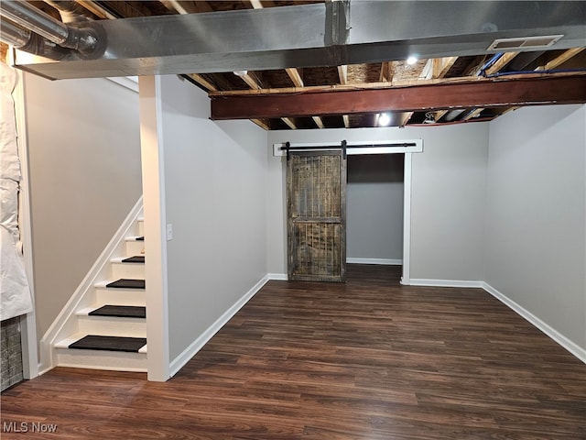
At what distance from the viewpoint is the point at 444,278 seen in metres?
4.96

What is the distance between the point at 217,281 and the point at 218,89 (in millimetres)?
1962

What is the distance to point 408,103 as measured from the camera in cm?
312

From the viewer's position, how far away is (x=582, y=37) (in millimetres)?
1551

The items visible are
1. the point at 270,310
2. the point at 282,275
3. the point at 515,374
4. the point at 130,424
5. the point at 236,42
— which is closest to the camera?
the point at 236,42

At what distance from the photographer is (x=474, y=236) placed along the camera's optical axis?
484cm

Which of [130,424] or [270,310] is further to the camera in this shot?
[270,310]

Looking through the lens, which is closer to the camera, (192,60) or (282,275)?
(192,60)

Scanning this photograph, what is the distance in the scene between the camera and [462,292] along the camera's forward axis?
4.64 metres

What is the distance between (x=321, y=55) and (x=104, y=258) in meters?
2.87

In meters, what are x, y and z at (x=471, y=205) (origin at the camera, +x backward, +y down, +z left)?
(-4.80, -0.21, -2.61)

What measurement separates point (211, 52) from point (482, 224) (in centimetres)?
455

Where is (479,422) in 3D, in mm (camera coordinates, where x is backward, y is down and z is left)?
(-2025, 1248, -1152)

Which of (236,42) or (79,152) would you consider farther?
(79,152)

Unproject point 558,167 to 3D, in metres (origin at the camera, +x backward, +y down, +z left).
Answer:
(-3.14, -0.51, -2.54)

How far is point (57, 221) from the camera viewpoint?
274cm

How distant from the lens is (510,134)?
407cm

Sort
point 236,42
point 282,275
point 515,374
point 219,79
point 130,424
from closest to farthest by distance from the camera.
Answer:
point 236,42 → point 130,424 → point 515,374 → point 219,79 → point 282,275

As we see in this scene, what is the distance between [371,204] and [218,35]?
528 centimetres

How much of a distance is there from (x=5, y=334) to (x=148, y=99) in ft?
6.53

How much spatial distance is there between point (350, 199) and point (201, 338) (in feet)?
14.4

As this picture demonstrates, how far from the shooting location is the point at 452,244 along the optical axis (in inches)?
193

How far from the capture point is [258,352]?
9.70 ft
